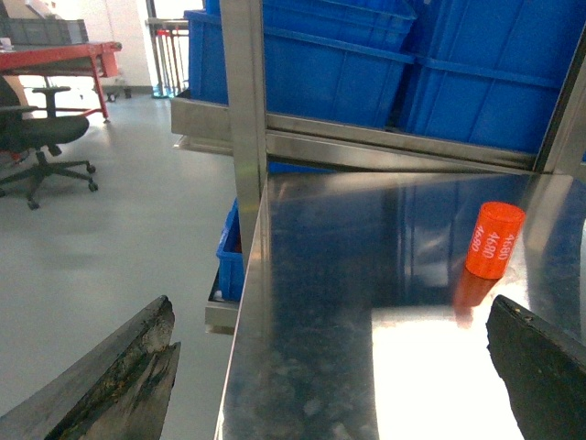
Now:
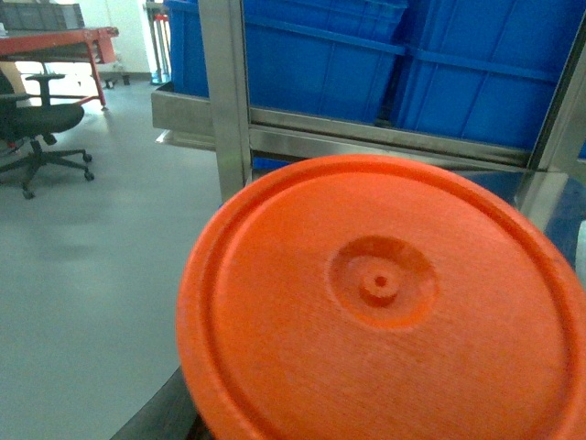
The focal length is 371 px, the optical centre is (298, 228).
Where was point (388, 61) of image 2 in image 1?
[398, 70]
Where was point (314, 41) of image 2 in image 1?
[327, 51]
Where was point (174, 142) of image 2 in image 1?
[190, 147]
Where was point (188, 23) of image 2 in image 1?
[207, 33]
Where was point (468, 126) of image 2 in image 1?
[475, 131]
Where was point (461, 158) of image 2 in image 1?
[469, 161]
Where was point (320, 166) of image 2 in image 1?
moved
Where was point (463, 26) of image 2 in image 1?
[470, 35]
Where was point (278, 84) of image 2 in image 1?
[292, 92]
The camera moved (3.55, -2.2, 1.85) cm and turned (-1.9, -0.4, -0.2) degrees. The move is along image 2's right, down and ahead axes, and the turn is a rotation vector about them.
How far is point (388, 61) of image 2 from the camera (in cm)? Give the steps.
Same point in image 1: (398, 70)
Lens distortion: small
Without the rotation = (398, 70) rotated by (1.9, 0.4, 0.2) degrees = (403, 55)
Parallax in x = 403 − 388 = 15 px
Pixels from centre = 403 − 298 = 105 px
Depth = (focal length × move right − pixels from centre × move ahead) / parallax = (371 × 3.55 − 105 × 1.85) / 15 = (1317.05 − 194.25) / 15 = 1122.8 / 15 = 74.9 cm
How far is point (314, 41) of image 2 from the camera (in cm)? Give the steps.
Same point in image 1: (327, 51)
Lens distortion: small
Without the rotation = (327, 51) rotated by (1.9, 0.4, 0.2) degrees = (331, 36)
Parallax in x = 331 − 314 = 17 px
Pixels from centre = 331 − 298 = 33 px
Depth = (focal length × move right − pixels from centre × move ahead) / parallax = (371 × 3.55 − 33 × 1.85) / 17 = (1317.05 − 61.05) / 17 = 1256 / 17 = 73.9 cm
